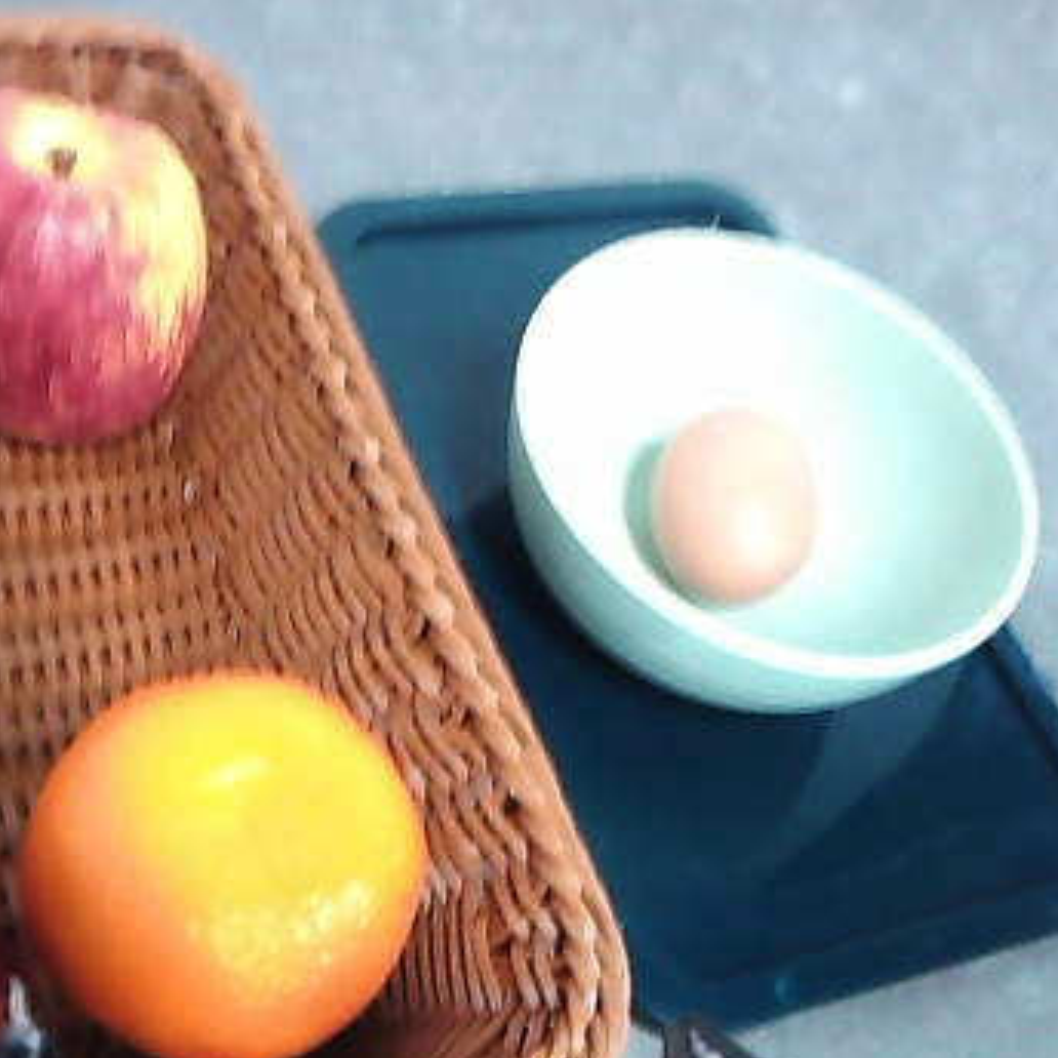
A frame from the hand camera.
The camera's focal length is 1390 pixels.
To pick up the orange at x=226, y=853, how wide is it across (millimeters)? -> roughly 73 mm
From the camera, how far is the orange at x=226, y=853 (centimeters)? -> Maybe 24.8 cm.
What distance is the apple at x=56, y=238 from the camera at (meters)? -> The camera is 0.300 m from the apple at x=56, y=238.
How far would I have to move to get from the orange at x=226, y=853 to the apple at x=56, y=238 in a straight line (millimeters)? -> Just about 144 mm.
